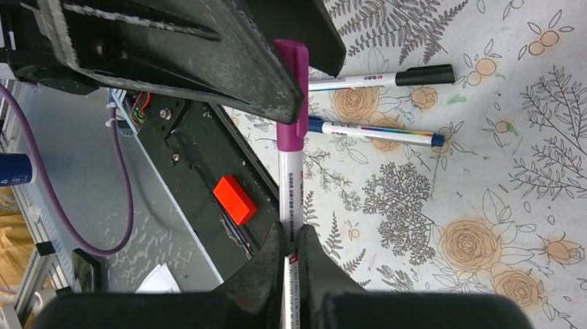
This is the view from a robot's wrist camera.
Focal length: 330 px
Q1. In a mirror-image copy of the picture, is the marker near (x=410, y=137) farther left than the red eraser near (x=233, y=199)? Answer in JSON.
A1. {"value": "yes"}

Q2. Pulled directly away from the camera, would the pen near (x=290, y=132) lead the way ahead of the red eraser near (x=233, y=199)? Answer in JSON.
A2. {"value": "no"}

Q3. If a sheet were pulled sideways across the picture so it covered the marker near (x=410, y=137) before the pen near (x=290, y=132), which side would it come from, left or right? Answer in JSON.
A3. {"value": "right"}

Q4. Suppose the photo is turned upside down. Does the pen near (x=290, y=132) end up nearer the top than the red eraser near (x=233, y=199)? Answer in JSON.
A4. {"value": "no"}

